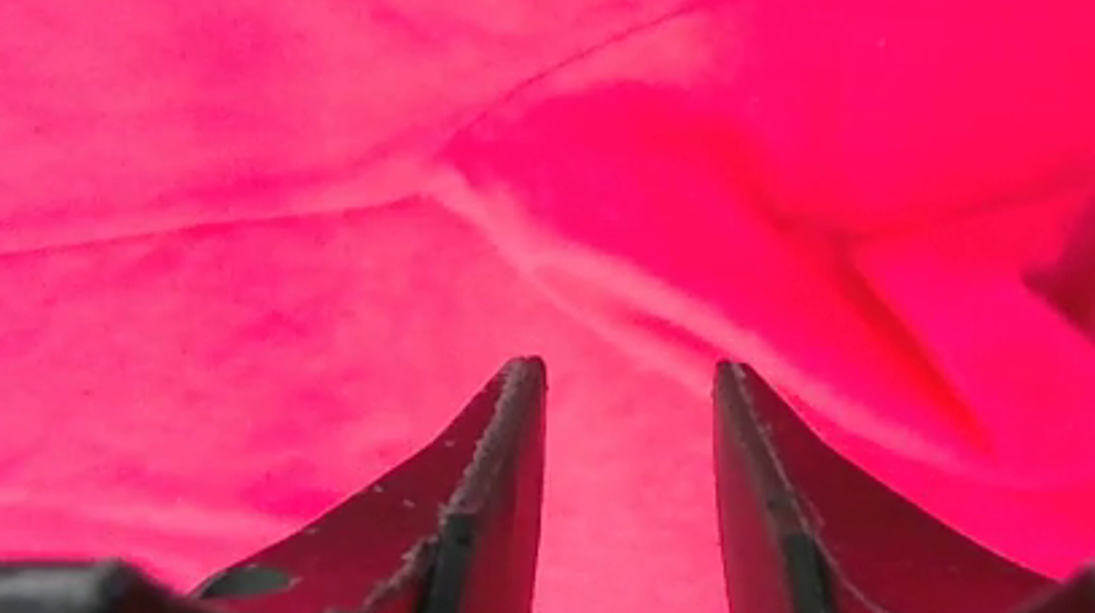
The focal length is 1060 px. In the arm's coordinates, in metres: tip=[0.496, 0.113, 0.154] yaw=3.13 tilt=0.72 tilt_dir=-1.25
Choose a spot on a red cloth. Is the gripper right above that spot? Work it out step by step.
Red cloth: pixel (862, 57)
Where the gripper would land: (777, 218)
Offset right in the picture: about 0.021 m
Offset up in the picture: about 0.041 m
Picture right, in the arm's axes = (cos(yaw), sin(yaw)) = (cos(3.13), sin(3.13)) = (-1.000, 0.012)
Picture up, in the arm's axes = (-sin(yaw), cos(yaw)) = (-0.012, -1.000)
Move = offset right * picture right + offset up * picture up = 0.021 * (-1.000, 0.012) + 0.041 * (-0.012, -1.000) = (-0.021, -0.041) m
Goal = tip + move = (0.496, 0.113) + (-0.021, -0.041) = (0.475, 0.072) m
Distance to move = sqrt((-0.021)^2 + (-0.041)^2) = 0.046 m
Lined up (within 0.02 m)? 0.046 >= 0.02, so no
